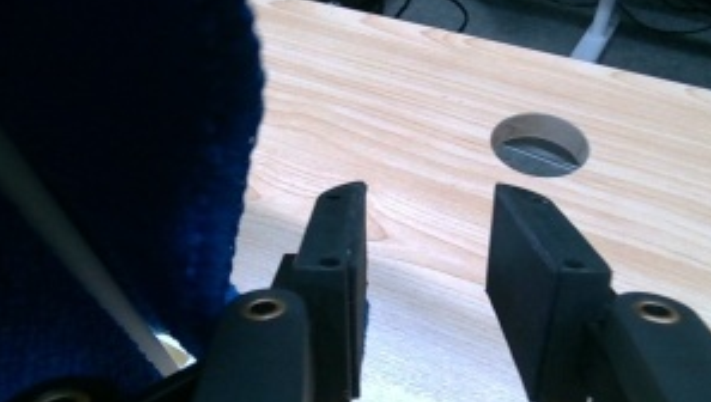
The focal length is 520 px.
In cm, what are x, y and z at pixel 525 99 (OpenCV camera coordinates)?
(9.6, -5.7, 28.8)

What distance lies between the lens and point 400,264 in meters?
0.220

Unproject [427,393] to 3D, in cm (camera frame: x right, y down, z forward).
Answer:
(2.6, 6.8, 18.2)

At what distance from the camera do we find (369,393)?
0.603ft

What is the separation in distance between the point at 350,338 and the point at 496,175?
188 mm

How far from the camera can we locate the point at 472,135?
10.73 inches

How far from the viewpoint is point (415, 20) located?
1578mm

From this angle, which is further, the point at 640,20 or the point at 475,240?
the point at 640,20

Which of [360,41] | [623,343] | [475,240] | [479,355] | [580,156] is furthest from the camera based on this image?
[360,41]

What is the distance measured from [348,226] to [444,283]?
0.431ft

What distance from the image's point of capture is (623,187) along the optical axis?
0.239 meters

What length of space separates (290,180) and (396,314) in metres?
0.092

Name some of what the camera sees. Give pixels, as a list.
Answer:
- cloth [61, 163]

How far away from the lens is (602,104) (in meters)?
0.281

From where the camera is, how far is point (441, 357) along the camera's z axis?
190mm

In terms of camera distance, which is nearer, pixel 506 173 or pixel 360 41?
pixel 506 173

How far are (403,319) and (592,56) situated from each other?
134.9 cm

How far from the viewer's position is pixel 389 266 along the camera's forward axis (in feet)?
0.721
